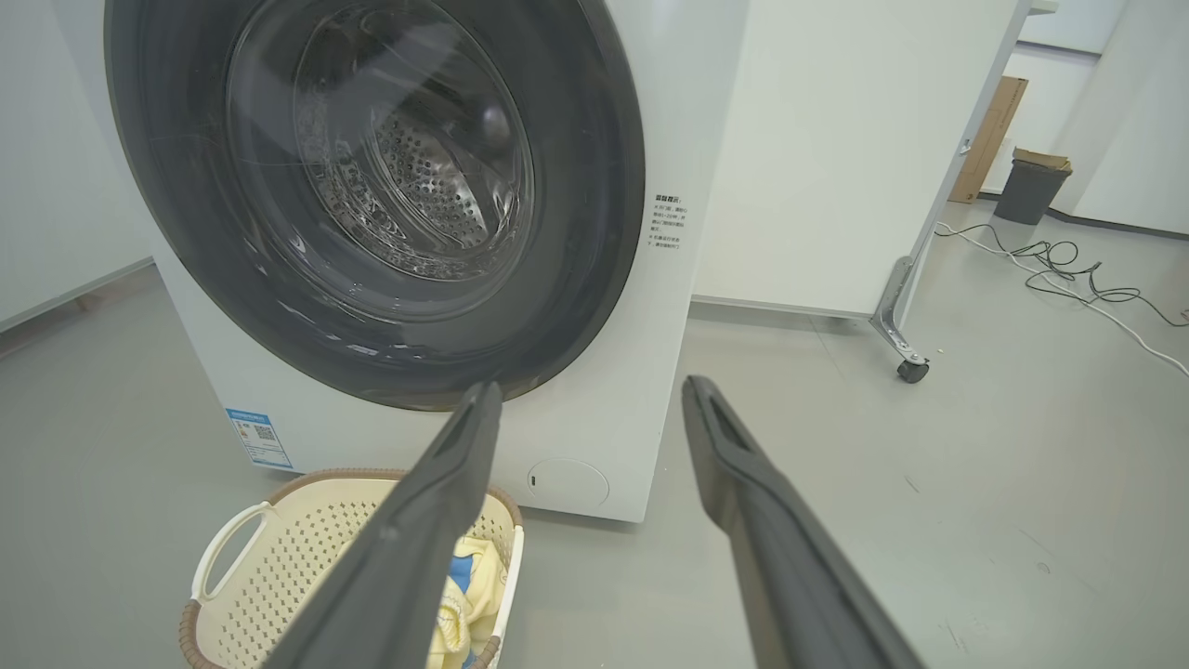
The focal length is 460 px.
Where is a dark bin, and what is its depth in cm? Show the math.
Location: (1029, 190)
Opposite edges: (1006, 183), (1052, 200)
Apparent size = √((1052 − 1006)² + (200 − 183)²) = 49 px
Physical size ≈ 22.7 cm
Depth = focal length × physical size / apparent size = 460 × 22.7 / 49 = 213.1 cm
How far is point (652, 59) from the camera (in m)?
0.338
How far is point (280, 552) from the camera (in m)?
0.495
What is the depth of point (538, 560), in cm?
60.7
